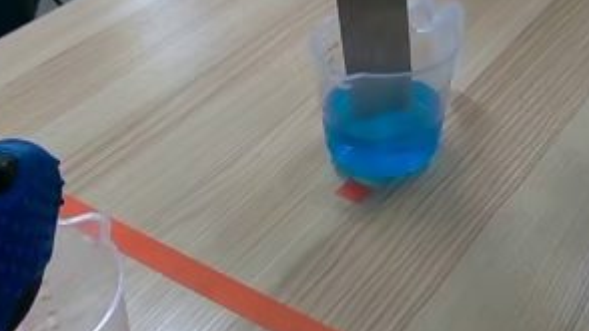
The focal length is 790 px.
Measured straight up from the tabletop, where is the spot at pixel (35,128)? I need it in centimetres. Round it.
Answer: 0
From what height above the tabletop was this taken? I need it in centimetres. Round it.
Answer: 32
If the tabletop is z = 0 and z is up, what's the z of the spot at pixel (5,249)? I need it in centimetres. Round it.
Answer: 25
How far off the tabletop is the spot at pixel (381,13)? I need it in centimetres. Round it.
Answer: 12
